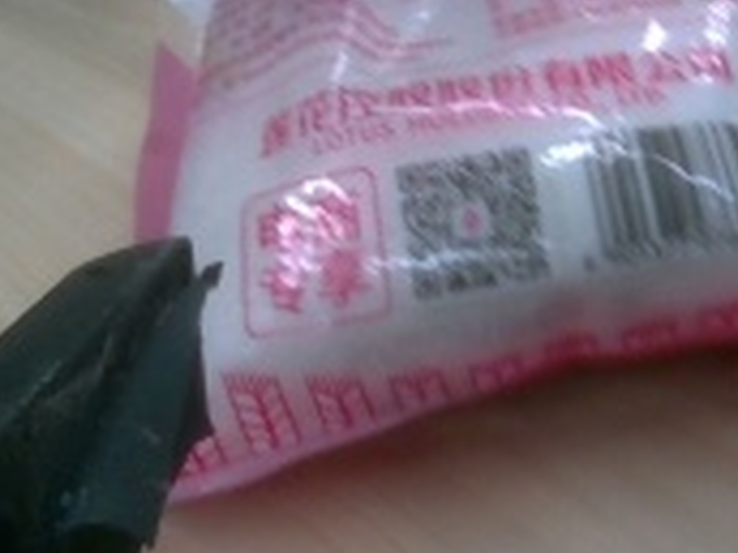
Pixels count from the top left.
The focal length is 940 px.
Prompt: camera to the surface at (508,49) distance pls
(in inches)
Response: around 6.2 inches

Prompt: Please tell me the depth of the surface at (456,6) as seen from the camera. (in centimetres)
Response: around 17.4 centimetres

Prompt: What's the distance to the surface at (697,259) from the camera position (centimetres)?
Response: around 13.7 centimetres

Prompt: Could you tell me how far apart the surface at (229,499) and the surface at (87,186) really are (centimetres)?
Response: around 9.2 centimetres

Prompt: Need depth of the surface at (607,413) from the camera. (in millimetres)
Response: around 167 millimetres

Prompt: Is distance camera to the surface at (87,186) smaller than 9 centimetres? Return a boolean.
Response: false

